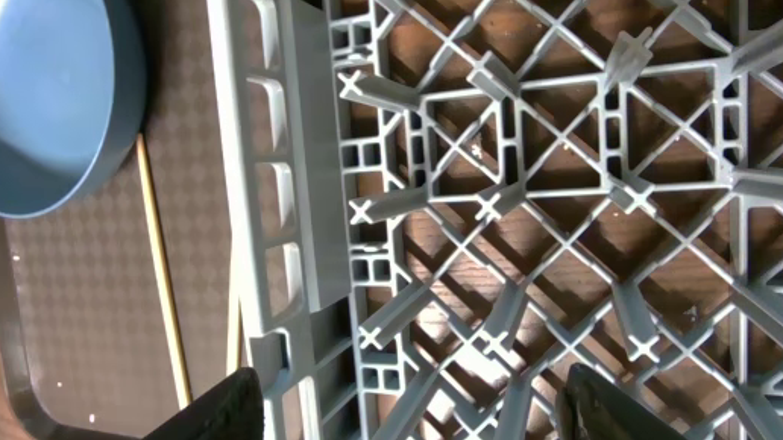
the rack near [560, 185] horizontal side vs hand = right
camera range to the rack near [560, 185] = 10.0 inches
